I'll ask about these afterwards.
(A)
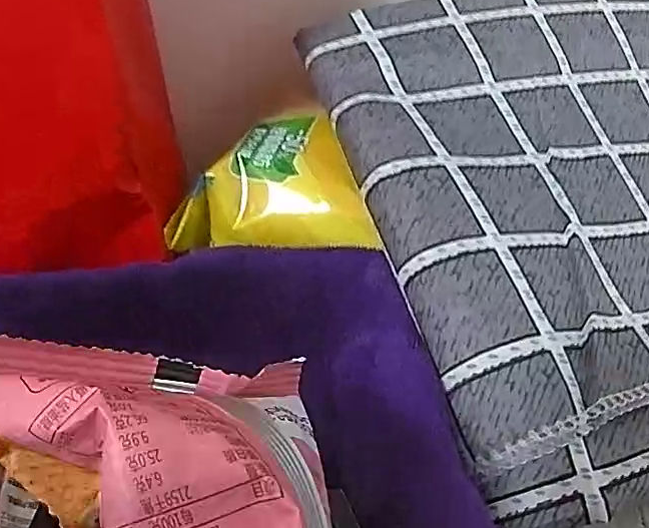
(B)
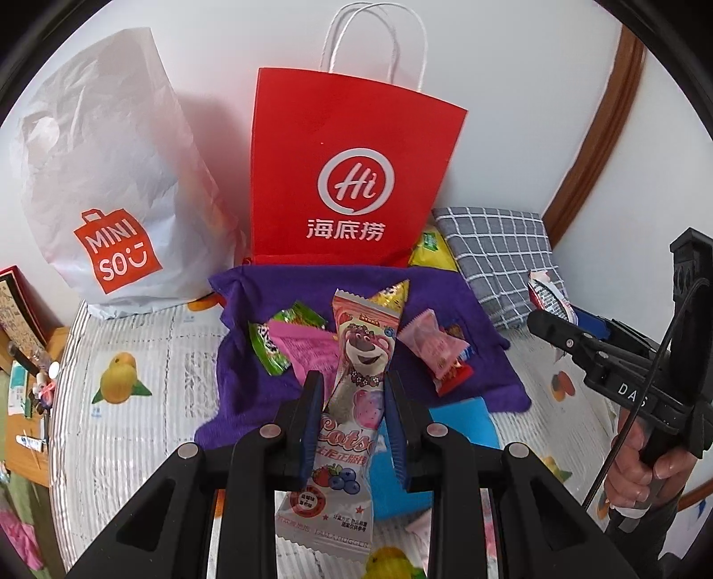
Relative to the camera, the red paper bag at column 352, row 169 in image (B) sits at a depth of 262 millimetres.
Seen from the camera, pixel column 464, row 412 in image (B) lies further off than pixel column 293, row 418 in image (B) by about 148 millimetres.
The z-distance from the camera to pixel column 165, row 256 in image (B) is 231 millimetres.
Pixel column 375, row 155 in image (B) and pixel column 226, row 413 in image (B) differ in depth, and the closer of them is pixel column 226, row 413 in image (B).
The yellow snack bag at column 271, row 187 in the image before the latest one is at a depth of 244 millimetres.
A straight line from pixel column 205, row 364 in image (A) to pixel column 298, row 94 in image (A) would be 150 millimetres long.
